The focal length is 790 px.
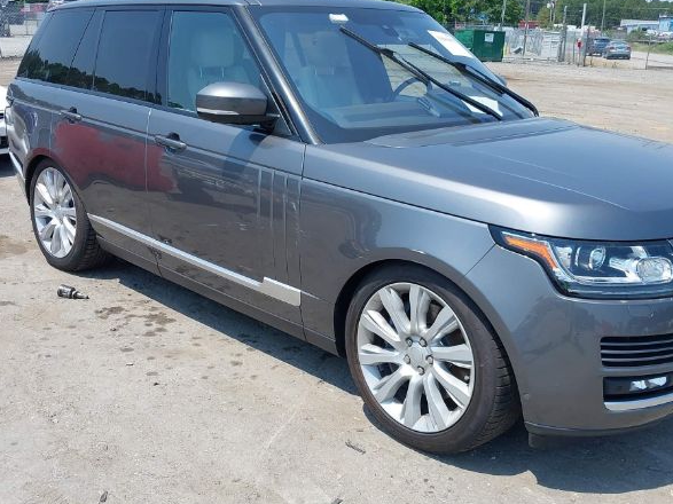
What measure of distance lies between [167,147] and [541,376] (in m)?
2.45

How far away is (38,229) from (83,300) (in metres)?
0.98

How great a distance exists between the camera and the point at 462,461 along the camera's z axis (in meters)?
3.45

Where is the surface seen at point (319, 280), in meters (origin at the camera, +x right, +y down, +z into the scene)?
(-0.08, 0.13, 3.66)

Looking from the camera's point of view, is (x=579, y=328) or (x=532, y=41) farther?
(x=532, y=41)

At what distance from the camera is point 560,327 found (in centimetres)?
288

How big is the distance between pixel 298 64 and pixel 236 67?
355mm

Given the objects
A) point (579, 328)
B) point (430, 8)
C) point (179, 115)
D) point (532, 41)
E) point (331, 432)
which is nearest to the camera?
point (579, 328)

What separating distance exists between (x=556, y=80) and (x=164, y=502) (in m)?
27.5

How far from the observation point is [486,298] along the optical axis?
118 inches

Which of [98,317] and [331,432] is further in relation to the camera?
[98,317]

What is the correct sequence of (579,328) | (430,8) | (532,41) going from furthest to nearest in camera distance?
1. (430,8)
2. (532,41)
3. (579,328)

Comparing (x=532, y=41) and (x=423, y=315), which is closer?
(x=423, y=315)

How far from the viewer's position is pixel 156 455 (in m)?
3.46

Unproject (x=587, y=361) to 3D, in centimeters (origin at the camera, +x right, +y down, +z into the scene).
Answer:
(92, 40, 290)

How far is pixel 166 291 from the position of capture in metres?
5.54

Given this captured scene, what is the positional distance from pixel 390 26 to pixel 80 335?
102 inches

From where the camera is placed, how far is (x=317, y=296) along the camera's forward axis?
3700 mm

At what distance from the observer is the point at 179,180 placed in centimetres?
432

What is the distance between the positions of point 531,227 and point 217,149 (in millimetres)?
1824

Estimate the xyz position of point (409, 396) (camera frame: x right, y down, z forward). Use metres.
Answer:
(0.32, 0.63, 3.43)

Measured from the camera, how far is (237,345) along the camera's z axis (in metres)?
4.63

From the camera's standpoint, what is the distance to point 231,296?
424 centimetres
